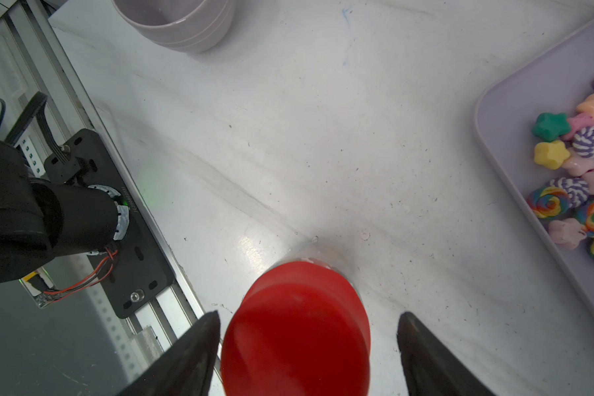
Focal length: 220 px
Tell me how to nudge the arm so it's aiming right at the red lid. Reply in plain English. That's 0.2 inches left and 0.1 inches down.
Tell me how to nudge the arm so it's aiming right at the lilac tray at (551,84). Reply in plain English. That's 8.7 inches right and 3.3 inches up.
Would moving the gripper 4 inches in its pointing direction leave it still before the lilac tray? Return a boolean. True
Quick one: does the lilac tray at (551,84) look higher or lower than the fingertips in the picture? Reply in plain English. The lilac tray at (551,84) is higher in the picture.
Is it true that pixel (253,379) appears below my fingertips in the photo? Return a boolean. True.
